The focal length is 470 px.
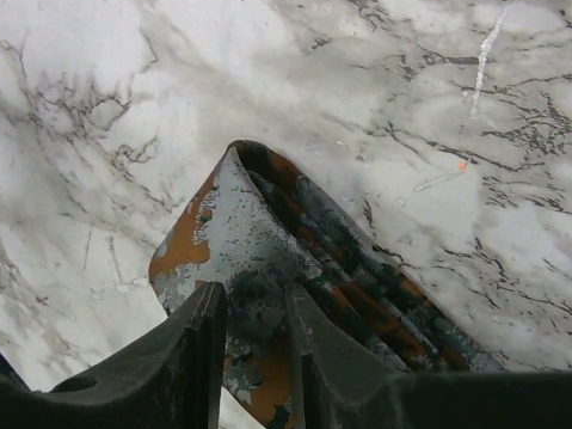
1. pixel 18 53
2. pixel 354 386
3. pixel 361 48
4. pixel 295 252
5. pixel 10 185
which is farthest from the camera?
pixel 10 185

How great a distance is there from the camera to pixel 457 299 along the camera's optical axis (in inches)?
6.23

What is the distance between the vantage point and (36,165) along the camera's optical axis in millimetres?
275

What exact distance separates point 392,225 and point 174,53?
0.122 m

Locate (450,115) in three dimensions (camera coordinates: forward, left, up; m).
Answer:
(0.152, -0.053, 0.032)

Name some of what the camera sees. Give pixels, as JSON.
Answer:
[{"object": "tie", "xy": [226, 225]}]

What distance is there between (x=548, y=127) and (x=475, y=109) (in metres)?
0.021

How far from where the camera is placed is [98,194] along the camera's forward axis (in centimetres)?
24.9

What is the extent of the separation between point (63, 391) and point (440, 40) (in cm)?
14.3

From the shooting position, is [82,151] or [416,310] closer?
[416,310]

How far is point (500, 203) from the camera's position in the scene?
5.82 inches

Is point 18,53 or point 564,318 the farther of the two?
point 18,53

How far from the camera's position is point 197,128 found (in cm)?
20.7

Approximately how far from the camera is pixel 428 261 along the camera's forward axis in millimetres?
162

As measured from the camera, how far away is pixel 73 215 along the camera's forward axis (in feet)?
0.862

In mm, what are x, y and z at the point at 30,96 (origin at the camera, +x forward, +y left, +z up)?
(269, 149, 69)

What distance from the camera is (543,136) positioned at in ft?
0.458

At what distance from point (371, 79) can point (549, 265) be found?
8.3cm
